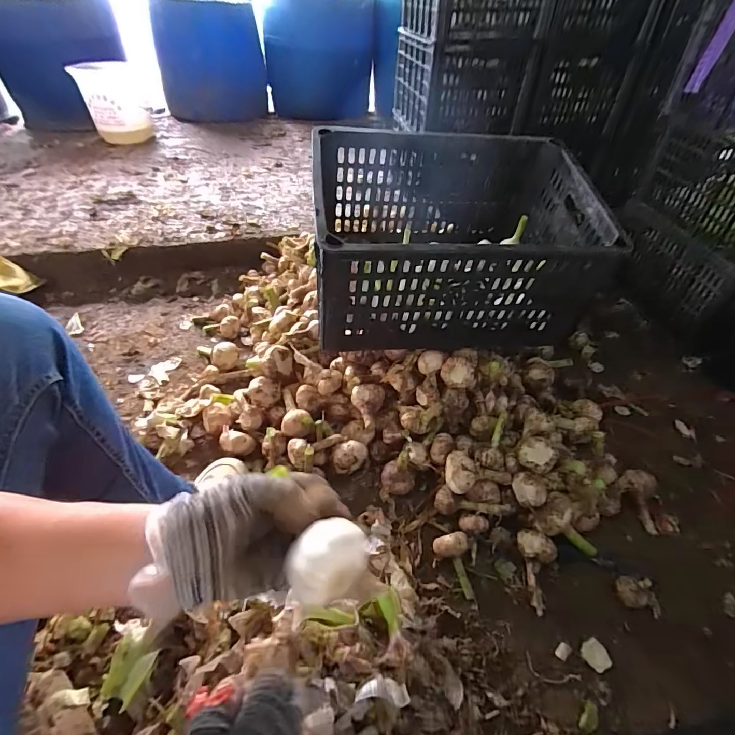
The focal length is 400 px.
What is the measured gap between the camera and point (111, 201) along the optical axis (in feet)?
4.132

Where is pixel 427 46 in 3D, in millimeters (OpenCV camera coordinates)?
(139, -738, 919)

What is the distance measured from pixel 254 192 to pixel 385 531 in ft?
3.947

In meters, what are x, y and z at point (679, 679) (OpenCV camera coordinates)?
(0.413, 0.412, 0.529)

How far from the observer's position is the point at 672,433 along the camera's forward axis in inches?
31.35

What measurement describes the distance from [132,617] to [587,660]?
2.059ft

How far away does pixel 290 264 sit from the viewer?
1080mm

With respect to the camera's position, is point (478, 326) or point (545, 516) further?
point (478, 326)

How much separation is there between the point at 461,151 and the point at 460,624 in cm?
73.7

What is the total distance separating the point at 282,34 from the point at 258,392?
1659 millimetres

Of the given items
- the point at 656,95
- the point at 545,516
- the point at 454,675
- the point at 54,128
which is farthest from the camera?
the point at 54,128

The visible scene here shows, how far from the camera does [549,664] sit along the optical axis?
53.2cm

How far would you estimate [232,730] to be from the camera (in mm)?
233

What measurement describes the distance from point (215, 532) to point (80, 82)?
6.133 ft

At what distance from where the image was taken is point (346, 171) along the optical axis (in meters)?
0.700

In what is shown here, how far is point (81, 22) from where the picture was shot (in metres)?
1.424

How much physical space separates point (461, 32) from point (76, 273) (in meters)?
1.121

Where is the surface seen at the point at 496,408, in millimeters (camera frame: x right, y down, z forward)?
(225, 72, 698)

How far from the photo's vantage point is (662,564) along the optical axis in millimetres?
618

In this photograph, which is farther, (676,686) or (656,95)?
(656,95)

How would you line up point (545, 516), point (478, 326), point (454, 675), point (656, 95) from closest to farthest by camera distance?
point (454, 675) → point (545, 516) → point (478, 326) → point (656, 95)

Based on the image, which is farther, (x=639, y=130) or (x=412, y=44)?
(x=639, y=130)

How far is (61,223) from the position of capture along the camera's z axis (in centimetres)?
116.0
